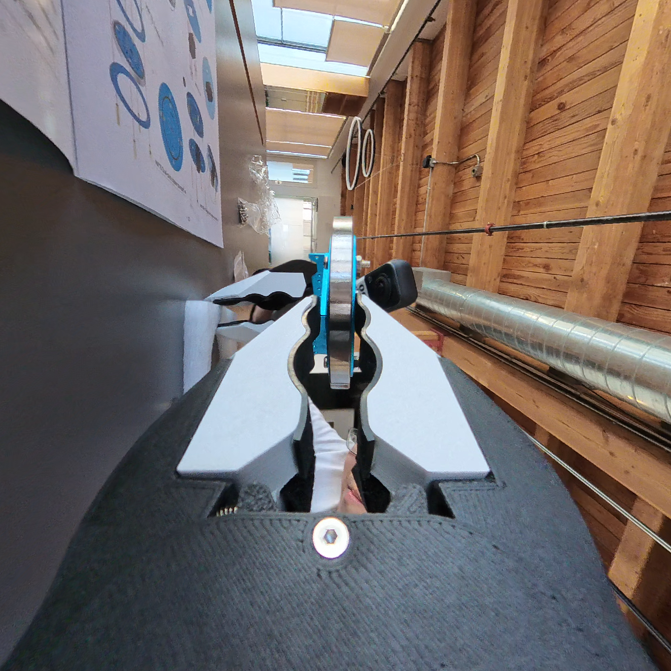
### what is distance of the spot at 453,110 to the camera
Approx. 147 inches.

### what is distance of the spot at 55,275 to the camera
Approx. 3 inches.

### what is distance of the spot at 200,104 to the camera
Approx. 9 inches.

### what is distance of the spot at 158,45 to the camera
Approx. 6 inches.

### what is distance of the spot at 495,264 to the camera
Approx. 122 inches.

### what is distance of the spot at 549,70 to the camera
Approx. 98 inches.

